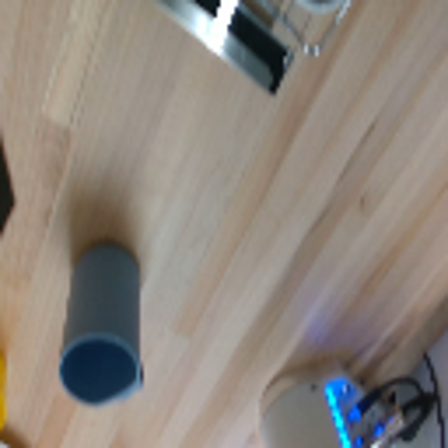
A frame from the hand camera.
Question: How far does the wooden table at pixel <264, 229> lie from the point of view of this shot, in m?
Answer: Somewhere near 0.50 m.

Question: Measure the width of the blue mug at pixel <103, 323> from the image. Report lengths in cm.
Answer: It's about 7 cm across.

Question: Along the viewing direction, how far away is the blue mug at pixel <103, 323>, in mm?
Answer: Looks like 419 mm.

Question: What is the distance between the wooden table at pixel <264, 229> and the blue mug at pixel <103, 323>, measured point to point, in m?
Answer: I'd say 0.19 m.

